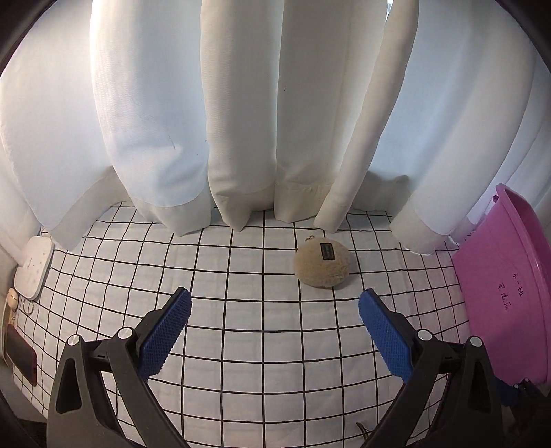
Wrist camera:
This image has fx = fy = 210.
**I need the width of the plush charm.**
Around 7.4cm

**I'd like to know the distance between the tabletop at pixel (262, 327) and the plush charm at pixel (322, 264).**
Around 10.8cm

